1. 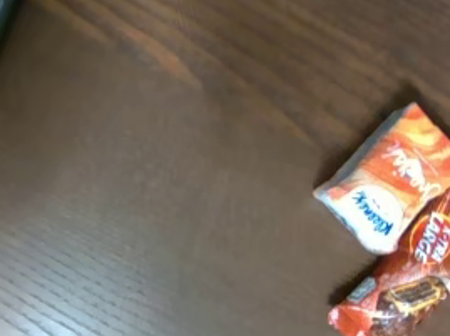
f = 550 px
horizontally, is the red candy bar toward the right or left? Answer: right
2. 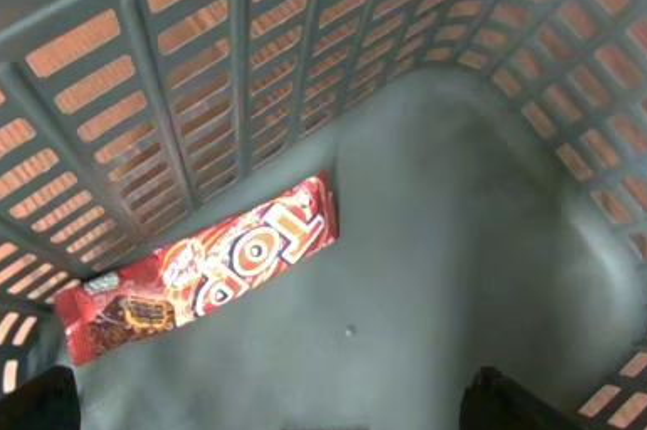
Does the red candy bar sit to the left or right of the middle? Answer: left
